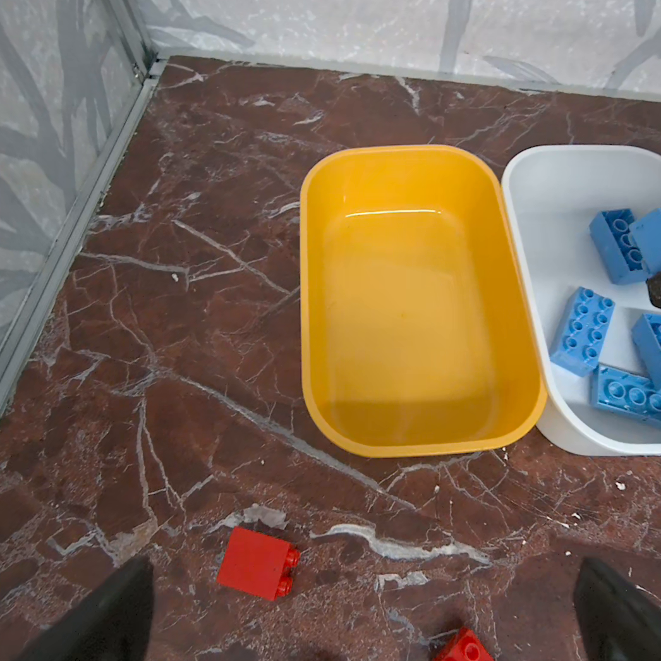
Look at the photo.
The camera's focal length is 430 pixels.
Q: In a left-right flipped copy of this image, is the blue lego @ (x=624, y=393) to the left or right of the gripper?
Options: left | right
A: left
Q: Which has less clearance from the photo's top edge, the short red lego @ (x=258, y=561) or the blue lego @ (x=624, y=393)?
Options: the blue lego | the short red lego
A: the blue lego
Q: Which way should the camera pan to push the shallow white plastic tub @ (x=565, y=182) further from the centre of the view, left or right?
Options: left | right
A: left
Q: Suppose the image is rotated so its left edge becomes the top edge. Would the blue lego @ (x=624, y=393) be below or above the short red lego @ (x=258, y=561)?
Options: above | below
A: below
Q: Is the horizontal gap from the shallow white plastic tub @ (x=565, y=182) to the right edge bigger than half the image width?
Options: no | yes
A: no
